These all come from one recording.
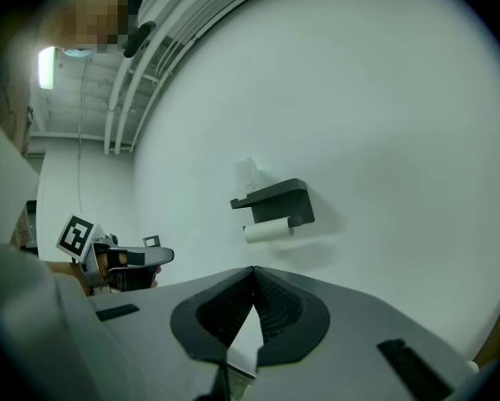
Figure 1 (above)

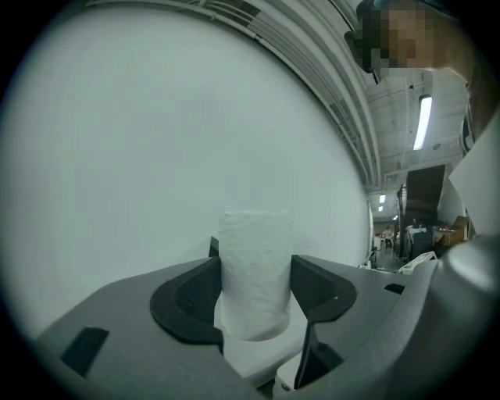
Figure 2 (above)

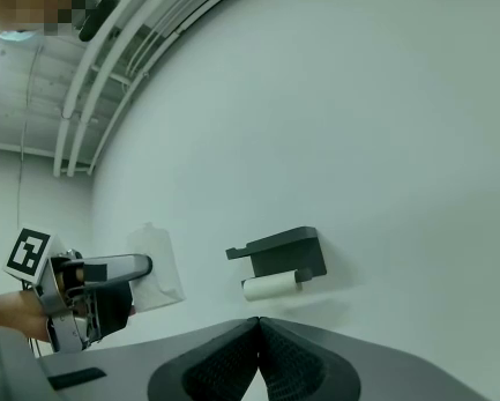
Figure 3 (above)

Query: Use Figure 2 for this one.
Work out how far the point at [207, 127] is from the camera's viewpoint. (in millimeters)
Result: Approx. 290 mm.
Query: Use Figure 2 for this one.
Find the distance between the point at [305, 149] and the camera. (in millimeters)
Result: Approx. 596 mm.
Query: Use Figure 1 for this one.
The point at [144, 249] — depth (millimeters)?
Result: Approx. 155 mm.
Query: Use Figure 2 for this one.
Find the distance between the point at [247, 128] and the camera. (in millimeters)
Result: Approx. 372 mm.
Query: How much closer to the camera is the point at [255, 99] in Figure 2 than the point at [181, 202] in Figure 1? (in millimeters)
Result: 214 mm.
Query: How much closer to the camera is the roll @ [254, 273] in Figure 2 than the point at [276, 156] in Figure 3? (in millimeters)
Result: 340 mm.
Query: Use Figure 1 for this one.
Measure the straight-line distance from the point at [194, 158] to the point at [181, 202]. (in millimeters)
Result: Approx. 231 mm.
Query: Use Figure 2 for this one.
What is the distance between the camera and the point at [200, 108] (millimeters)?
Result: Approx. 280 mm.
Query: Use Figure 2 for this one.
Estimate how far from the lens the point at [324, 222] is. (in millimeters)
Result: Approx. 637 mm.
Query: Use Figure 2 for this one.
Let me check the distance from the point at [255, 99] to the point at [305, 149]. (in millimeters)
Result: Approx. 365 mm.
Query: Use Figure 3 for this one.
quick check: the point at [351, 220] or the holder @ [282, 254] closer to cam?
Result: The point at [351, 220].
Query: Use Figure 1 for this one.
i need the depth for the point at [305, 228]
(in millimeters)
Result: Approx. 291 mm.
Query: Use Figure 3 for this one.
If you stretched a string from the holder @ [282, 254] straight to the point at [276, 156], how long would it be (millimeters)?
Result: Approx. 227 mm.
